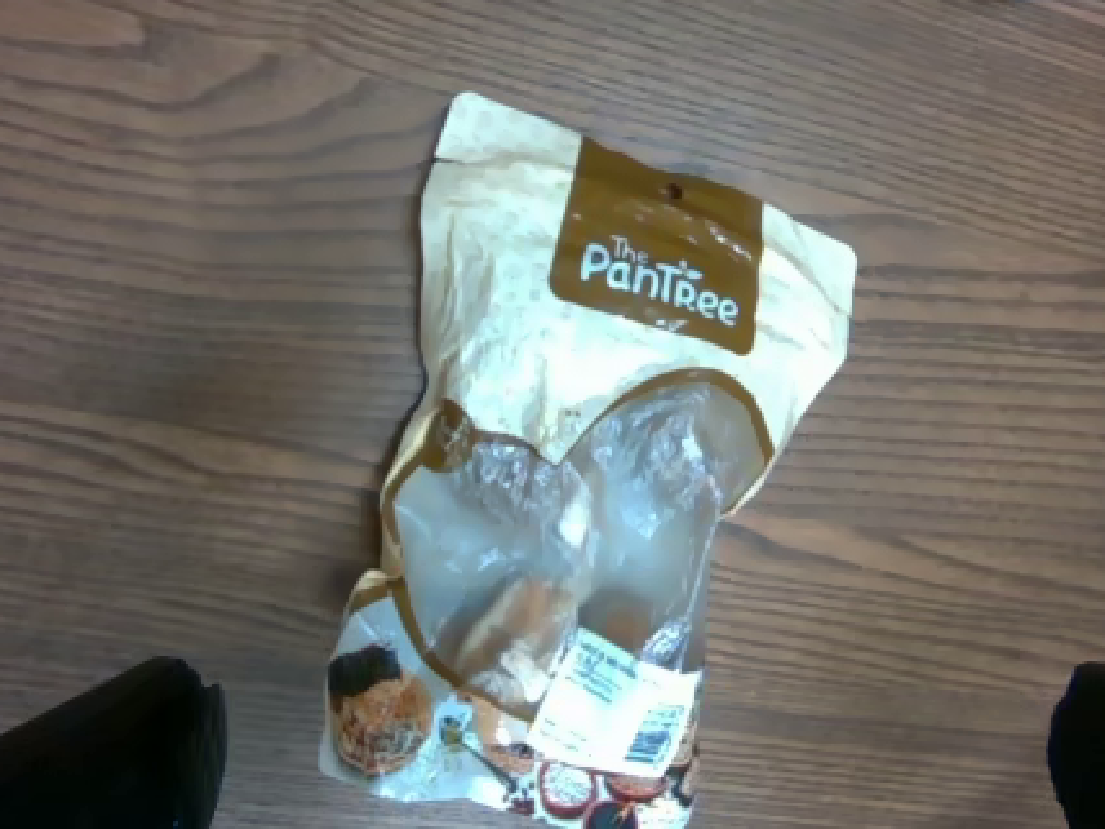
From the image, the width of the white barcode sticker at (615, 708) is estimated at 5 cm.
